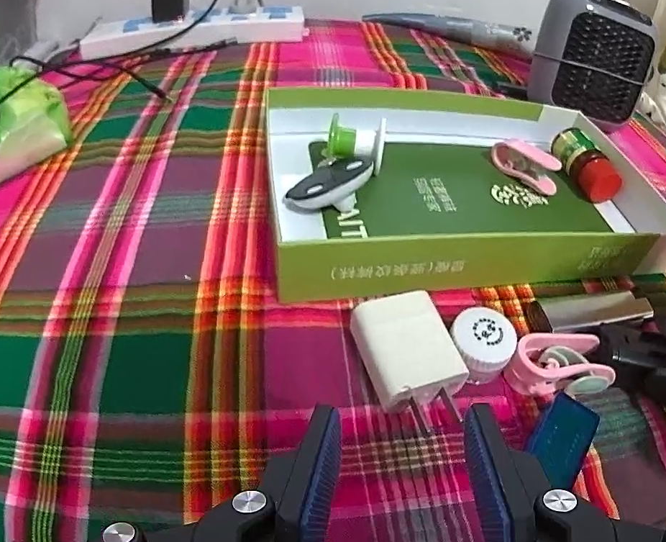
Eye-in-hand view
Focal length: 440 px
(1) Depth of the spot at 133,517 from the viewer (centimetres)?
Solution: 12.2 centimetres.
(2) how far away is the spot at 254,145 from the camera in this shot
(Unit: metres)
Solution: 0.273 metres.
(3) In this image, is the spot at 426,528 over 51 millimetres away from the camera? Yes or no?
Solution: Yes.
